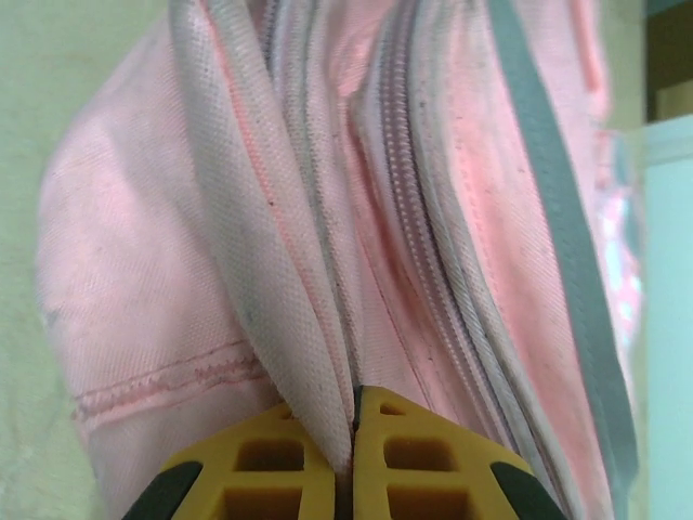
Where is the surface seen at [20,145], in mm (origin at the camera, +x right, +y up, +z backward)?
(-126, 43, -164)

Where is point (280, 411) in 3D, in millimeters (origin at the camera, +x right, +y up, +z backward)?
(-12, -29, -79)

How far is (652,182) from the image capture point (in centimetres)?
59.3

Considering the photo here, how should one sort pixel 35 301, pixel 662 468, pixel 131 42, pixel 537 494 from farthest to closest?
pixel 662 468, pixel 131 42, pixel 35 301, pixel 537 494

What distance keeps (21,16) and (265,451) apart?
0.643 ft

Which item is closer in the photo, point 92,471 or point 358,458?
point 358,458

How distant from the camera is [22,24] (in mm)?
167

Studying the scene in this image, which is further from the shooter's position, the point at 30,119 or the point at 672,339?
the point at 672,339

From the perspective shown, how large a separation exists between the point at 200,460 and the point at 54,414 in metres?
0.14

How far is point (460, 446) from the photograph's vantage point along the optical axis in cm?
6.7

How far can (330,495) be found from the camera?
56 millimetres

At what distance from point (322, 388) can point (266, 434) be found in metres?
0.01

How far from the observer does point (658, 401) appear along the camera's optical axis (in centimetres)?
54.2

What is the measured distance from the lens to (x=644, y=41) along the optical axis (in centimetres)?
58.4

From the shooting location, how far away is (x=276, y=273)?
7.5cm

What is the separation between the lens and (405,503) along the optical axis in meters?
0.06

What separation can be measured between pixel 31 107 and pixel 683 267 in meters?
0.68
